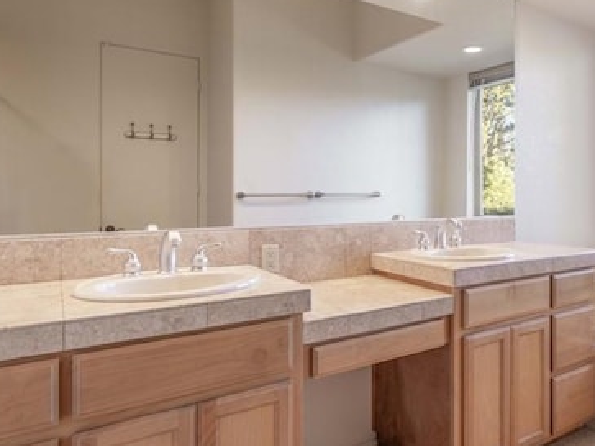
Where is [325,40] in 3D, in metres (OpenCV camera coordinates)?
(0.13, -0.84, 2.13)

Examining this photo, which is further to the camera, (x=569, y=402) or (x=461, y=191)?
(x=461, y=191)

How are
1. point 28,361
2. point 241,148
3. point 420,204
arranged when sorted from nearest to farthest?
1. point 28,361
2. point 241,148
3. point 420,204

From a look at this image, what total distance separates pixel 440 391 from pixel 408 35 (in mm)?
1668

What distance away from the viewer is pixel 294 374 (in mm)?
1414

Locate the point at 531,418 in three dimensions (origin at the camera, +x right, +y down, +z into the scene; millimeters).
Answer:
(1037, 868, 1985)

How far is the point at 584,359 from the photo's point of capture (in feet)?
7.07

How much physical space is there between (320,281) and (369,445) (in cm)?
87

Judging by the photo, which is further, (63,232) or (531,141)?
(531,141)

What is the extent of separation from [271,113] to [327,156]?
1.03 ft

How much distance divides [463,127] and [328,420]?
164 cm

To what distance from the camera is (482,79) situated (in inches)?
97.9

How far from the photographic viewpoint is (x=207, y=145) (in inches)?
75.8

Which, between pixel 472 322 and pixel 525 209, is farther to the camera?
pixel 525 209

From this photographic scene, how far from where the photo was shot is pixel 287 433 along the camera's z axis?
1412 millimetres

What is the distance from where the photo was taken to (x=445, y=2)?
7.51 ft

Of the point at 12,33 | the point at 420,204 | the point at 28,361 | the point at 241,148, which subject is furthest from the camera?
the point at 420,204

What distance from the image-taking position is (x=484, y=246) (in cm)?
239

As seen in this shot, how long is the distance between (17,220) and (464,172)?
199 centimetres

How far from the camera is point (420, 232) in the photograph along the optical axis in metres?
2.30

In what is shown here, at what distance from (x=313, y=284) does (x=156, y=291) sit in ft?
2.15

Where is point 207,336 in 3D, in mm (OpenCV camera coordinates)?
(-219, 289, 1283)

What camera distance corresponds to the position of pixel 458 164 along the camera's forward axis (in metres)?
2.47
